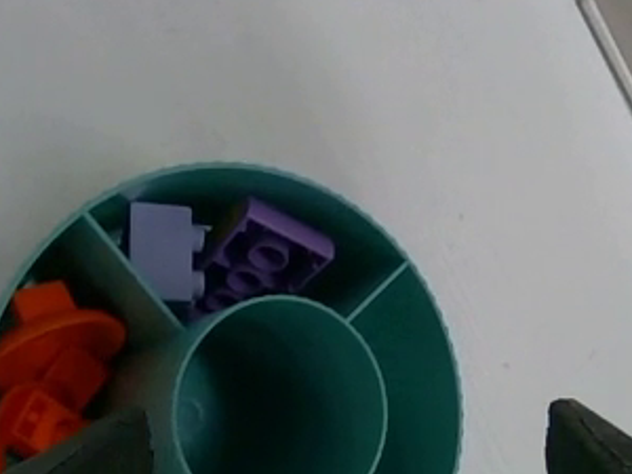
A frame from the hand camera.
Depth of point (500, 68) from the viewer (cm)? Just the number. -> 43.7
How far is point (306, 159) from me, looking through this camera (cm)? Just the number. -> 37.4
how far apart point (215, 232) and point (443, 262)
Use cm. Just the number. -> 15.2
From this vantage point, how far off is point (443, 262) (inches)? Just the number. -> 15.6
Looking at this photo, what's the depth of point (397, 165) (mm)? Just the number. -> 395
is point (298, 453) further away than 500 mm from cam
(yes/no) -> No.
